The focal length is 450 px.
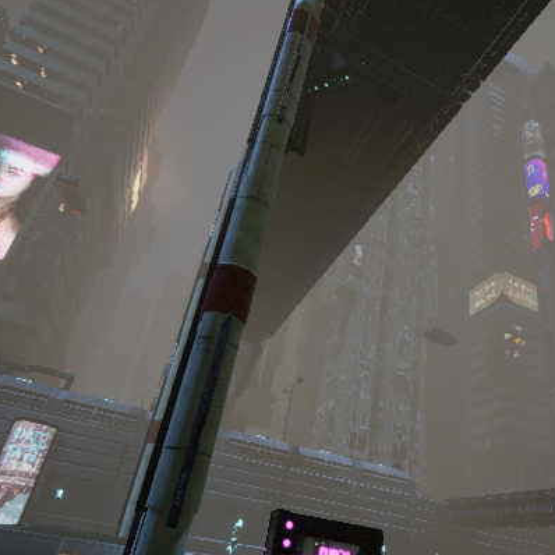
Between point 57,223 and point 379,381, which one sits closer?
point 57,223

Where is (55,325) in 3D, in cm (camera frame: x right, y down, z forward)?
(-2568, 612, 5523)

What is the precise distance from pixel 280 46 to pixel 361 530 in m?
13.0

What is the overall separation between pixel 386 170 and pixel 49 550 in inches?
1165

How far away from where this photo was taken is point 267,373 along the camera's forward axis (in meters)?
59.4

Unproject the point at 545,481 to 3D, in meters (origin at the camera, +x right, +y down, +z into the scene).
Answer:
(40.12, 30.39, 58.97)

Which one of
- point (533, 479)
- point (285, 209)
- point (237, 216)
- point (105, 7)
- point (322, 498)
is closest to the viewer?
point (237, 216)

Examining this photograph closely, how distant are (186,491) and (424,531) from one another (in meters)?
36.6

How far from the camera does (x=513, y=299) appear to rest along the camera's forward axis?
75390 millimetres

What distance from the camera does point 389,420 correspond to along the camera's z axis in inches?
2168

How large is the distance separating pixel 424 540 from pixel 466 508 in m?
4.56

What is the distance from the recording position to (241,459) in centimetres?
3339

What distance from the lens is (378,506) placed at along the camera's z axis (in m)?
34.6

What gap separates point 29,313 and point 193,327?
45.4 m

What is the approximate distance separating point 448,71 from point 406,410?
4918 cm

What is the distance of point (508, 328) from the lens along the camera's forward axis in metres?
71.4

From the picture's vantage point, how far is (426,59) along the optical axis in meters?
15.2

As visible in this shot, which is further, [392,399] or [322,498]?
[392,399]

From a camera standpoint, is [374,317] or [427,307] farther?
[427,307]

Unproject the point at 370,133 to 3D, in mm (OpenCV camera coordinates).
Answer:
(3661, -5391, 17810)

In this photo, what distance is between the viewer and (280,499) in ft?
108

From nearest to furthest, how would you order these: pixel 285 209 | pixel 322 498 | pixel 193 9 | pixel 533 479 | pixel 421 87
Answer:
pixel 421 87 → pixel 285 209 → pixel 322 498 → pixel 533 479 → pixel 193 9

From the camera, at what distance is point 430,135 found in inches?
716
